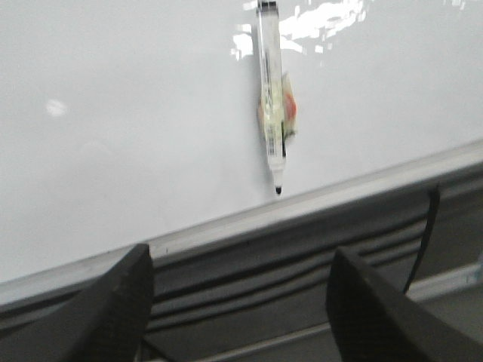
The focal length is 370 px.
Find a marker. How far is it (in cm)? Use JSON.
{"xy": [267, 10], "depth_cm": 25.7}
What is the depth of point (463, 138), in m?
0.32
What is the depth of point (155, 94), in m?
0.29
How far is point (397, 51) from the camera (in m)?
0.29
